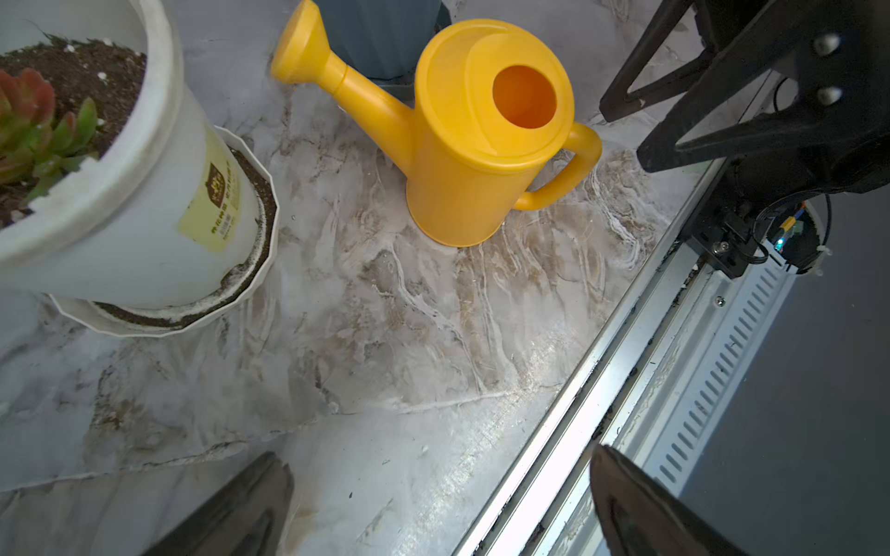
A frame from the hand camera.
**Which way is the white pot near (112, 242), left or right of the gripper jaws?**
Should be left.

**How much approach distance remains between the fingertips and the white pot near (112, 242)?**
Looks like 7.2 centimeters.

